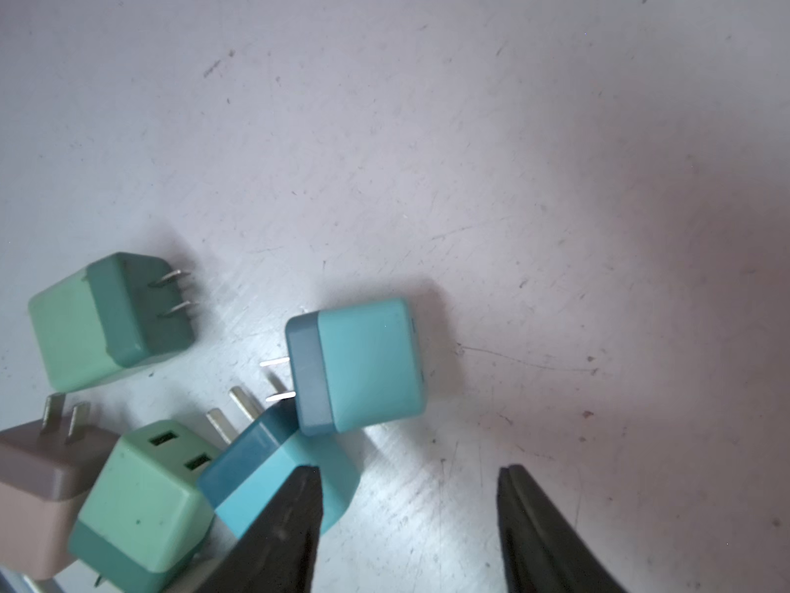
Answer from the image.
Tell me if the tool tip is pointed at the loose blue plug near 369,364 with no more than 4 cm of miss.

yes

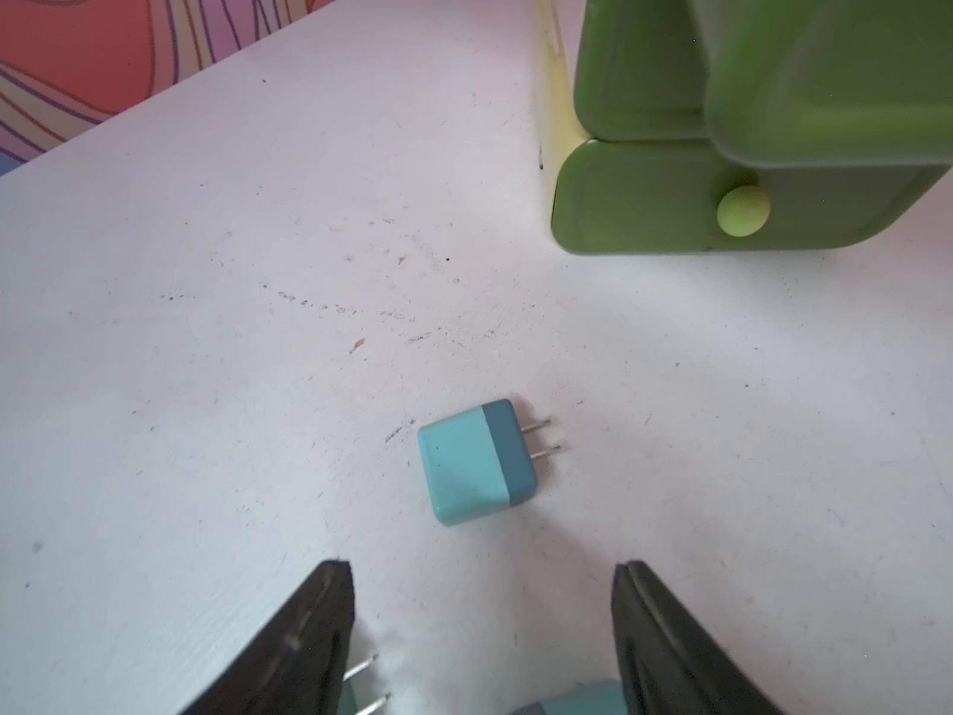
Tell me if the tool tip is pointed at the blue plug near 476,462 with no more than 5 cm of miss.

yes

